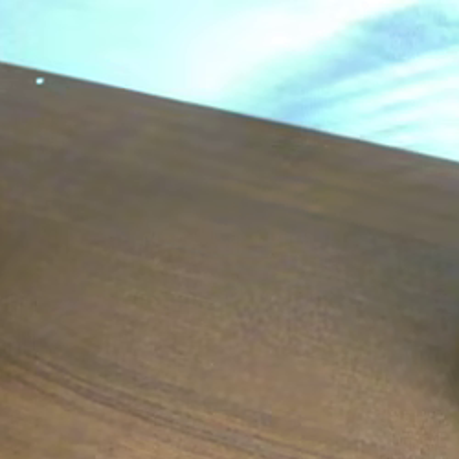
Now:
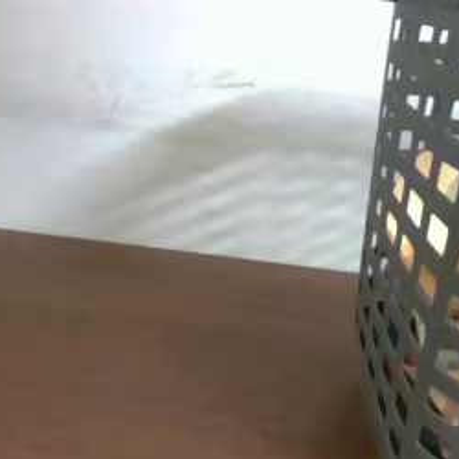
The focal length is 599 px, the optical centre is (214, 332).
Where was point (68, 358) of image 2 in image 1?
[252, 250]
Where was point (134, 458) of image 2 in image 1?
[303, 351]
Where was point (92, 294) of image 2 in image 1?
[274, 184]
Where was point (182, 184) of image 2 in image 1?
[371, 74]
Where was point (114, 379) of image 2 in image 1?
[290, 275]
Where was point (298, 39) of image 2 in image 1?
out of view
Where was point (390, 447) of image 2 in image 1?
out of view
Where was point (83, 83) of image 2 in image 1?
out of view
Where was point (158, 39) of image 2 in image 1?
out of view
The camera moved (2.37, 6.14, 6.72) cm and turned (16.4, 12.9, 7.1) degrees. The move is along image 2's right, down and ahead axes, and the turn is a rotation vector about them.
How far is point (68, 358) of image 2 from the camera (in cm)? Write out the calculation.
Same point in image 1: (252, 250)
Lens distortion: small
Corrected for the turn = (252, 250) rotated by (-16.4, -12.9, -7.1) degrees = (116, 427)
Shift in y = 427 − 358 = 69 px
Pixels from centre = 427 − 332 = 95 px
Depth = (focal length × move down − pixels from centre × move ahead) ÷ shift = (599 × 6.14 − 95 × 6.72) ÷ 69 = (3677.86 − 638.4) ÷ 69 = 3039.46 ÷ 69 = 44.1 cm
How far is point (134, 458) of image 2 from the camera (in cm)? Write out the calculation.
Same point in image 1: (303, 351)
Lens distortion: small
Corrected for the turn = (303, 351) rotated by (-16.4, -12.9, -7.1) degrees = (181, 525)
Shift in y = 525 − 458 = 67 px
Pixels from centre = 525 − 332 = 193 px
Depth = (focal length × move down − pixels from centre × move ahead) ÷ shift = (599 × 6.14 − 193 × 6.72) ÷ 67 = (3677.86 − 1296.96) ÷ 67 = 2380.9 ÷ 67 = 35.5 cm
